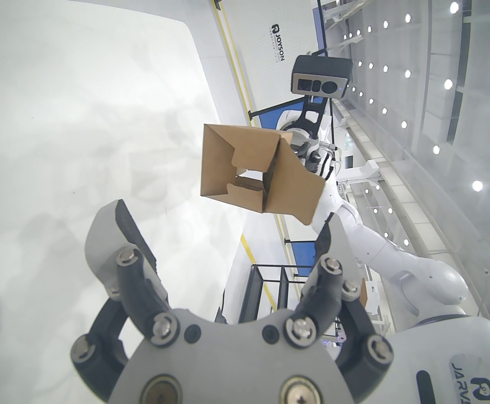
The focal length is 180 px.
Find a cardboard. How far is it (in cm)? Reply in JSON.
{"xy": [288, 189], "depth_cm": 15.6}
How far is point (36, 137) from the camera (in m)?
0.161
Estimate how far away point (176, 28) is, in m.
0.374
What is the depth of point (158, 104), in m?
0.316
